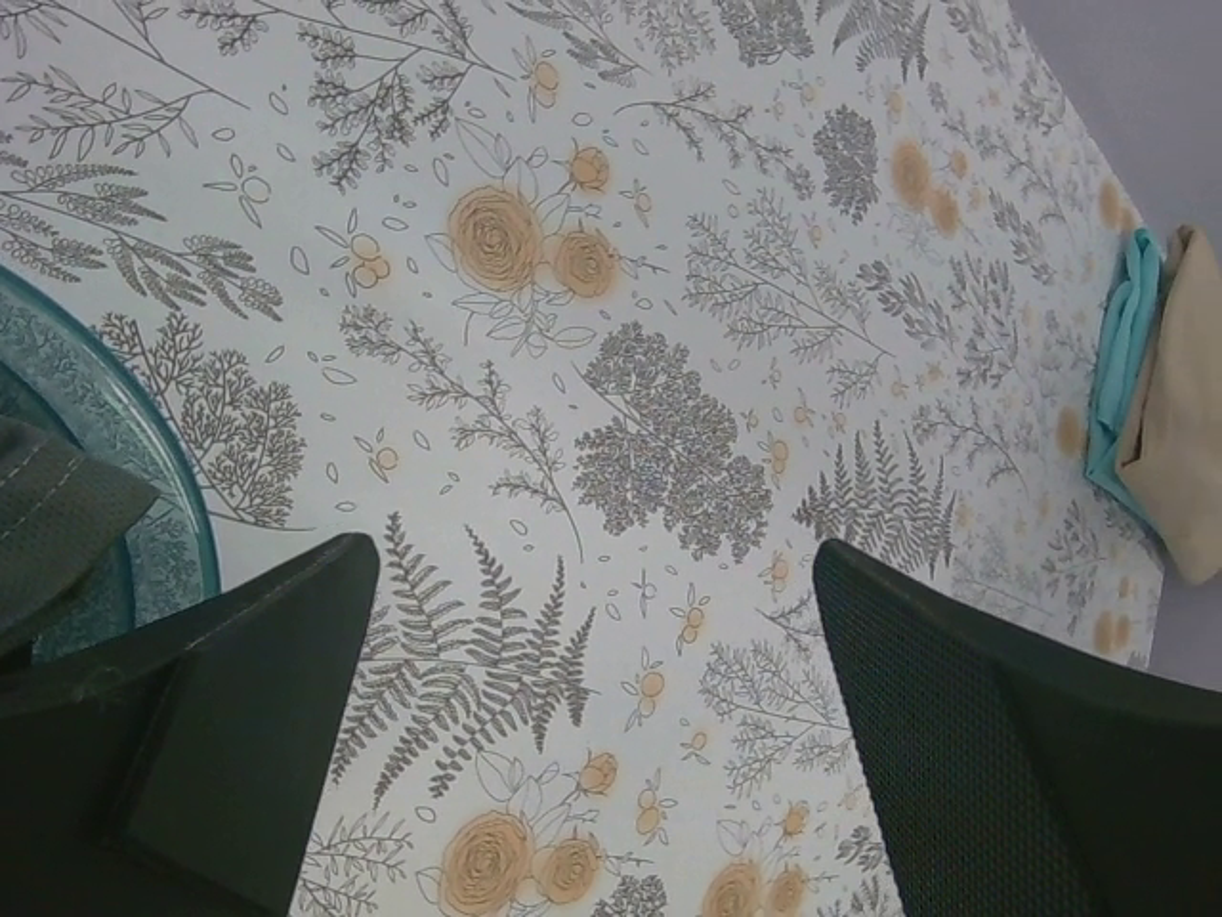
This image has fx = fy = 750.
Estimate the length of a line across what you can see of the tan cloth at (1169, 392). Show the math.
Actual size ≈ 25.2 cm
Endpoints: (1169, 251), (1169, 553)
Size in pixels = 553 - 251 = 302 px
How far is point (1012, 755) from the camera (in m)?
0.078
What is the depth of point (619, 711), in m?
0.320
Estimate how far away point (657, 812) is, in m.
0.333
